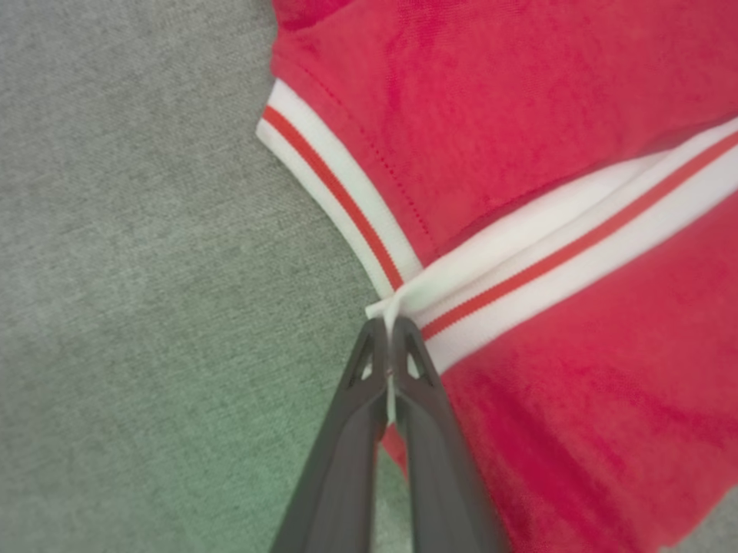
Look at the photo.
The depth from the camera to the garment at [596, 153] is 9.9 centimeters.
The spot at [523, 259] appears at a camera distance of 10.0 centimeters.
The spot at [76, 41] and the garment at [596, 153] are 15.4 centimeters apart.
